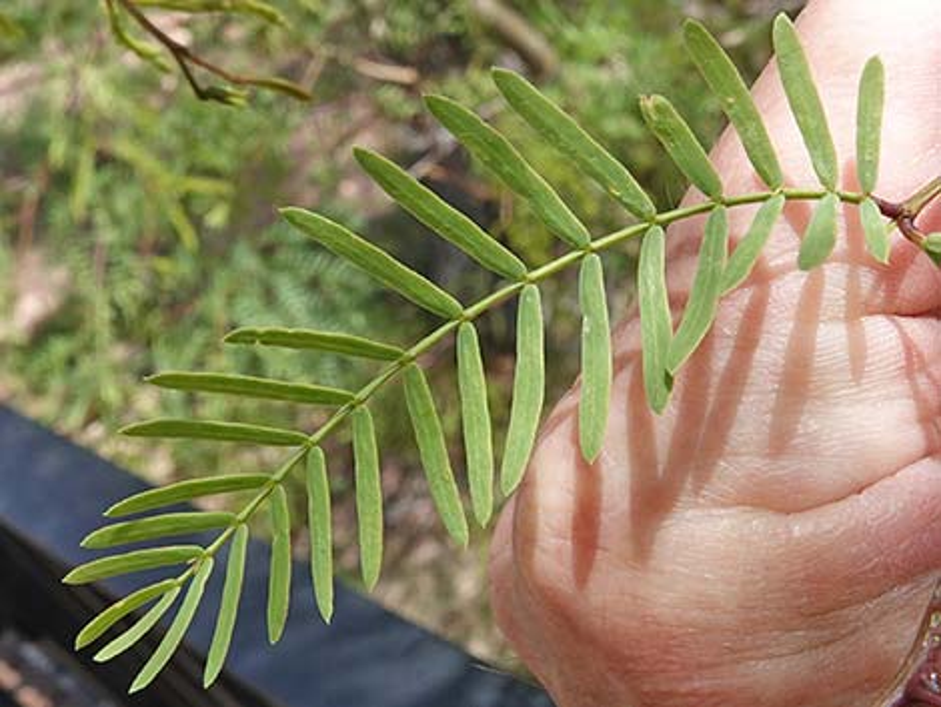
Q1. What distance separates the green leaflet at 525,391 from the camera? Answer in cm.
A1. It's roughly 21.0 centimetres from the lens.

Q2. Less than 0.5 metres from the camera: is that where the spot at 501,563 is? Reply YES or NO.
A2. YES

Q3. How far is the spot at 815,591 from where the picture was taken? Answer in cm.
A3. Somewhere near 20.4 centimetres.

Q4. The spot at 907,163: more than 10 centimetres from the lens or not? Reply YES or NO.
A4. YES

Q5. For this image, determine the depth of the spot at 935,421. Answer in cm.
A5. Approximately 20.4 centimetres.

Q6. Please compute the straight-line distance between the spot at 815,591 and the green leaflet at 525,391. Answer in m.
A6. Straight line: 0.035 metres.

